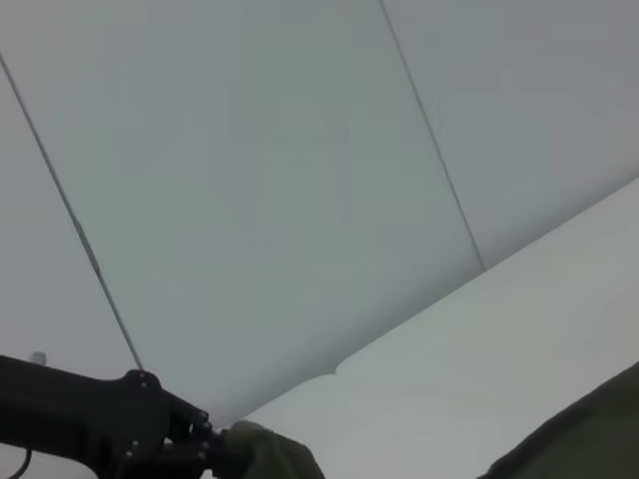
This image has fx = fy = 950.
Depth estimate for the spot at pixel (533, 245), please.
1054 mm
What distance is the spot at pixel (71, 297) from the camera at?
842 mm
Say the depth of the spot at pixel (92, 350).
852 mm
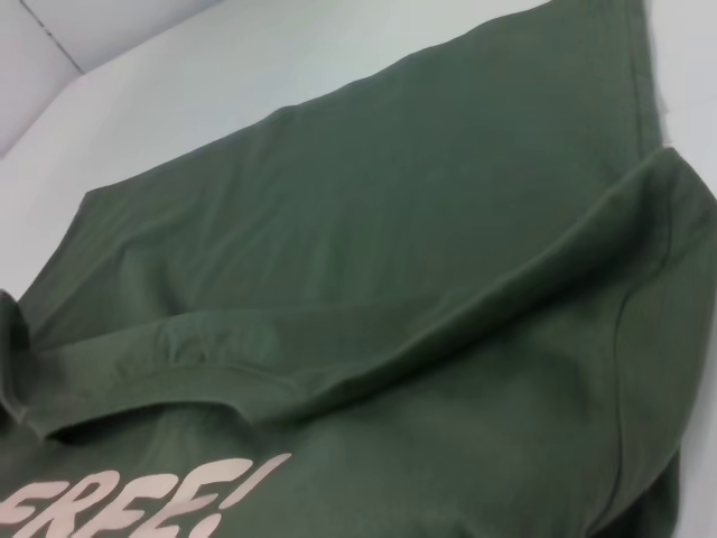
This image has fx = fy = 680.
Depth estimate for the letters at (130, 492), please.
337 mm
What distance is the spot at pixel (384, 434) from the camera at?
280 mm
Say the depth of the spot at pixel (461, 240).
344 mm
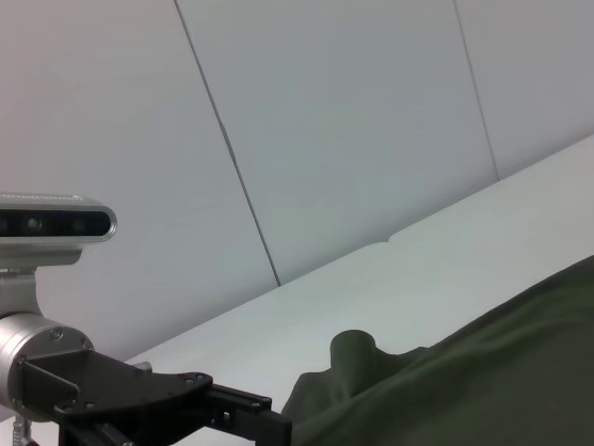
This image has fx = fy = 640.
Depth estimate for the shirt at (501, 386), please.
477 mm
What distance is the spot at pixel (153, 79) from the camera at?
806 mm
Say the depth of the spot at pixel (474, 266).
735 mm
